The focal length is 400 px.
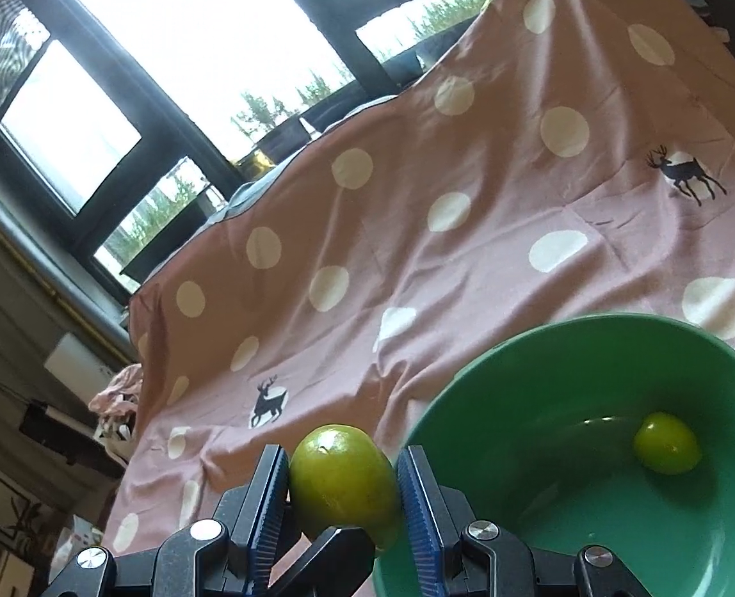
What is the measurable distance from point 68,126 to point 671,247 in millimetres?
1655

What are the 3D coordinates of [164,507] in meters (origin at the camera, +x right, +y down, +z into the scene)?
(-0.273, 0.273, 0.425)

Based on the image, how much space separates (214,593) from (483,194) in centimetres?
50.5

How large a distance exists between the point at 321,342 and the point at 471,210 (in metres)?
0.26

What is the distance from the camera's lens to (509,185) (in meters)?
0.47

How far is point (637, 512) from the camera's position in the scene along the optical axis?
0.16m

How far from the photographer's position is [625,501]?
0.547 ft

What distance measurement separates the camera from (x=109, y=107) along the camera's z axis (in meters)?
1.03

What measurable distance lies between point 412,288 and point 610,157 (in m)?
0.30

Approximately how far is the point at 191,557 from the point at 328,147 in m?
0.62

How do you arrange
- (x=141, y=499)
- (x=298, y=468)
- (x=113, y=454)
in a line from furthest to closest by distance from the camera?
(x=113, y=454), (x=141, y=499), (x=298, y=468)

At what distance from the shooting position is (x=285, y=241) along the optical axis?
0.63 meters

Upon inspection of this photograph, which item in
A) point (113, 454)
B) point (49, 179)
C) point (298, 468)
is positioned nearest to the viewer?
point (298, 468)

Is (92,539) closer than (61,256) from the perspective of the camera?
Yes

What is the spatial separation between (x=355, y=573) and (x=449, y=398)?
0.489 feet

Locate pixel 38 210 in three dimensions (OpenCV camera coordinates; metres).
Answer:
(-1.227, -0.396, 1.092)

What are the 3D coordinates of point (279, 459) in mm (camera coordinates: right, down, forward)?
(-25, 45, 103)

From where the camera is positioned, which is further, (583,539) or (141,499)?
(141,499)

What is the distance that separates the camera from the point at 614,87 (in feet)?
1.19

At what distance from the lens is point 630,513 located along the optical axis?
160 mm

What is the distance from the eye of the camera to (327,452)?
104 millimetres

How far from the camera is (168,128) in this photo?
1055 millimetres
